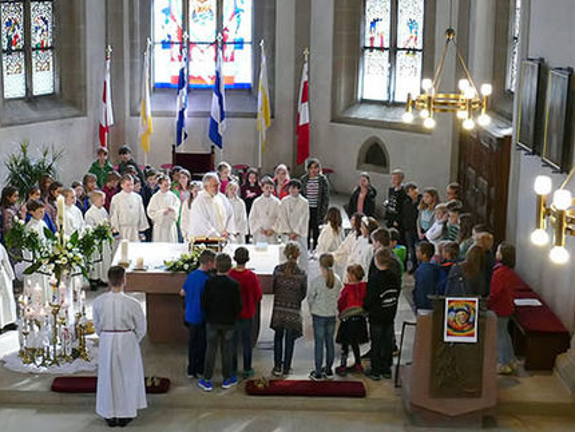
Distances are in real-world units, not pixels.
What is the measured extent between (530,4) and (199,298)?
604 cm

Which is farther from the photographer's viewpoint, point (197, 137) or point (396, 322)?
point (197, 137)

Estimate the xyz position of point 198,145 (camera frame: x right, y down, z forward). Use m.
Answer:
(-1.67, -1.33, 21.24)

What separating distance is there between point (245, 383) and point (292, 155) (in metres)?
9.28

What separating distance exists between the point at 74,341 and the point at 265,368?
2.19 meters

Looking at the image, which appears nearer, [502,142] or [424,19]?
[502,142]

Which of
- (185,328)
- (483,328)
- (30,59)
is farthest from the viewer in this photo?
(30,59)

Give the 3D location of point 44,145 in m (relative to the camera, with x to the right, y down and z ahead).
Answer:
(-4.22, -1.23, 19.42)

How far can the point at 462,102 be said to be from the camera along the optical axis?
1503 cm

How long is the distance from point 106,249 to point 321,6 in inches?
280

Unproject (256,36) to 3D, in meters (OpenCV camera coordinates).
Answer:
(-0.59, -3.36, 21.12)

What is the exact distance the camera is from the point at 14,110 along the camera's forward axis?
19.0 metres

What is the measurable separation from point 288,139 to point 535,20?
749 cm

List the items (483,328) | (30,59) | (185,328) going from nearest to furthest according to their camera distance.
(483,328) < (185,328) < (30,59)

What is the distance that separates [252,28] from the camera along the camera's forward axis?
21.2m

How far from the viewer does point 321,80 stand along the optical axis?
20847 millimetres

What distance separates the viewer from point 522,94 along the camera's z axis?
48.0 feet

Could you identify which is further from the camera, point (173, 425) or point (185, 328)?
point (185, 328)

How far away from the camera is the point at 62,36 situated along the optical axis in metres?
20.0

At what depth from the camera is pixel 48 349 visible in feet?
41.3

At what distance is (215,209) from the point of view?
613 inches

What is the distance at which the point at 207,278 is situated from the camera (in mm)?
11934

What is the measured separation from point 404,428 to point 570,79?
4.20 m
